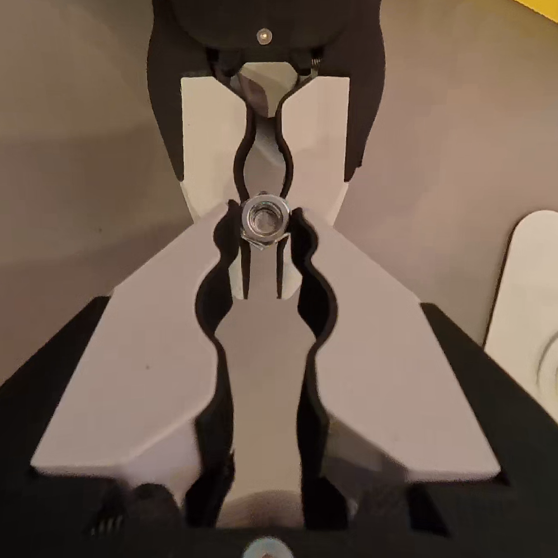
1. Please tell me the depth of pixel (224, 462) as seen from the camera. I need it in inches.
11 inches
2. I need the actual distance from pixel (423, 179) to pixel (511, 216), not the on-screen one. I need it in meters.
0.07 meters
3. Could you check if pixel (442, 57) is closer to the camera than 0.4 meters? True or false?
true
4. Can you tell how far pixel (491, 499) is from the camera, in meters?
0.06 meters
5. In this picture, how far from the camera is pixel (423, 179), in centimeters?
32 centimeters
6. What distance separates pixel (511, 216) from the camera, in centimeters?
34 centimeters
